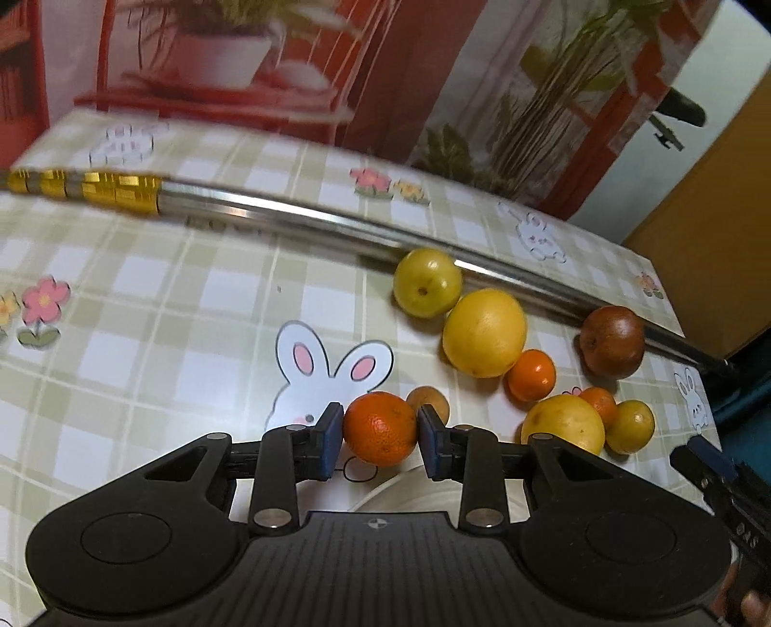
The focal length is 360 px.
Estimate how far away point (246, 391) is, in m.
0.189
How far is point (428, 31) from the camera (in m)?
0.366
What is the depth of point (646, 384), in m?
0.314
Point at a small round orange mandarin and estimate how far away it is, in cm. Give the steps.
Position in the image: (381, 428)
Edge pixels: (380, 391), (380, 467)
Span in pixels = 467 - 391 = 76 px
True span ~ 3.2 cm
Depth = focal length * true span / span in pixels = 360 * 3.2 / 76 = 15.2 cm
